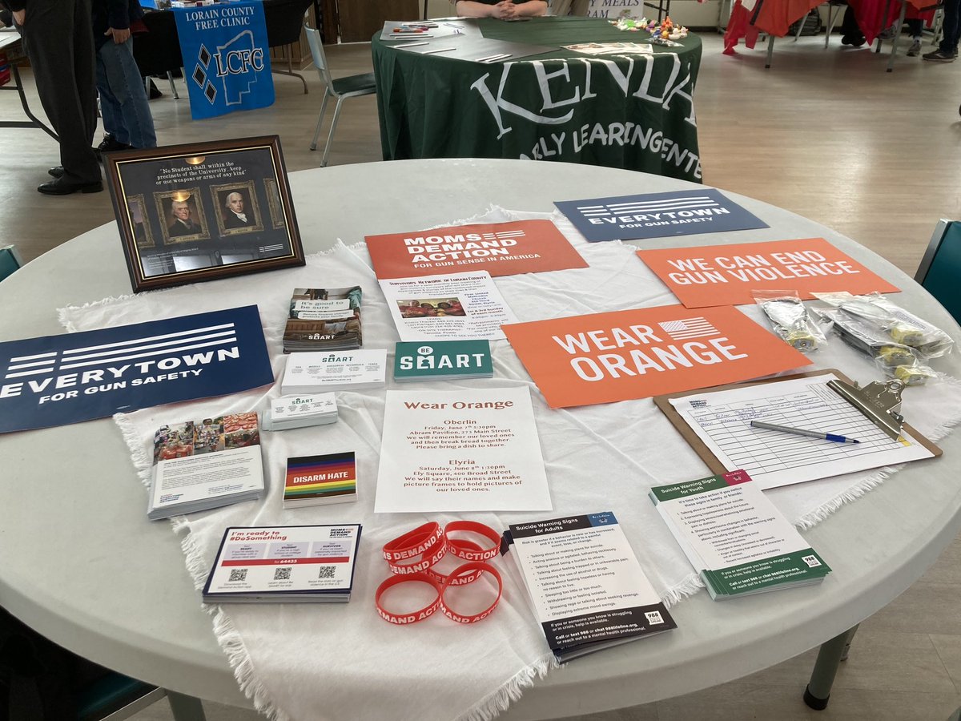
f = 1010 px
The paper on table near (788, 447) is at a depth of 1.32 m.
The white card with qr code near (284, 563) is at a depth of 1.14 m.
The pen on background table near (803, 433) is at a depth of 1.34 m.
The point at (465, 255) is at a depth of 1.84 m.
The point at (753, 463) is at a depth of 1.30 m.
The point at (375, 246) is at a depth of 1.86 m.
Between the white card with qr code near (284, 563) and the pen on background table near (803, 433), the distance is 0.69 m.
